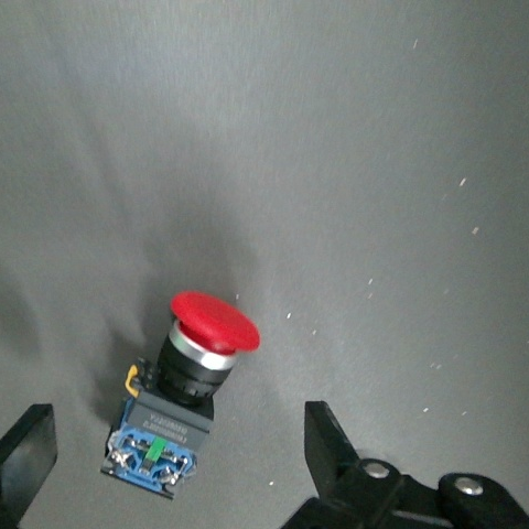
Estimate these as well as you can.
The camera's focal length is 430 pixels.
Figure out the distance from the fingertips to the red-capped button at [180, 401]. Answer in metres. Distance is 0.011 m.
